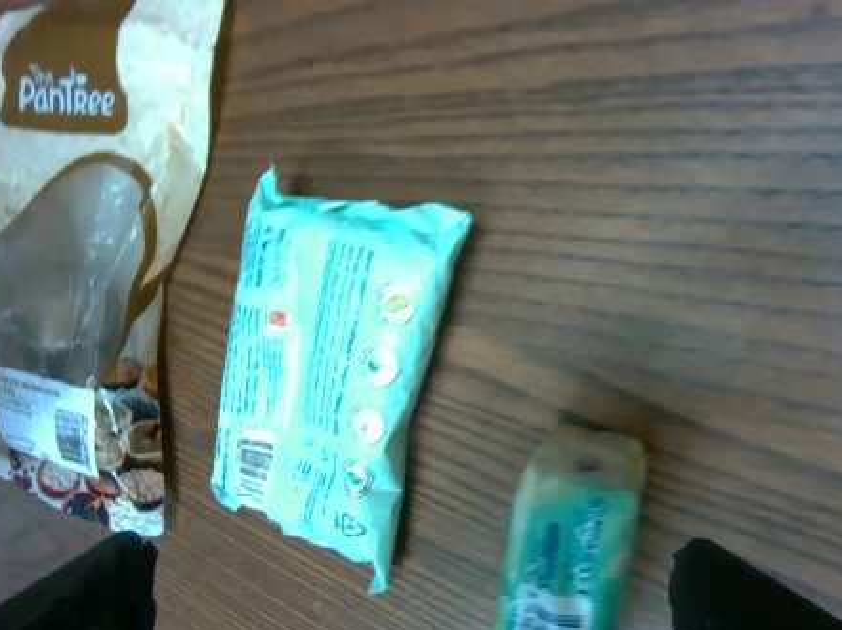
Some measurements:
Pushing it toward the image centre, which direction does the small packet at (x=29, y=401) go: left or right?
=> Right
Supposing the image were spun a quarter turn four times, would the teal packet at (x=348, y=260) lie to the right or left of the small packet at (x=29, y=401)?
=> Right
